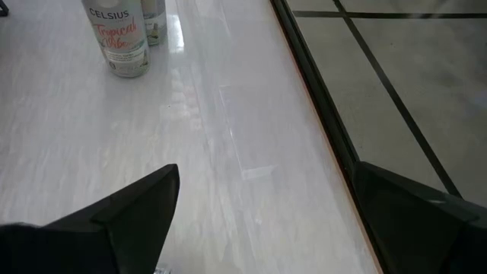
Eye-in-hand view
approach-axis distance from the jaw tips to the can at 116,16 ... 7.2 in
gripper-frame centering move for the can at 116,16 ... left: 5.5 in / up: 3.3 in
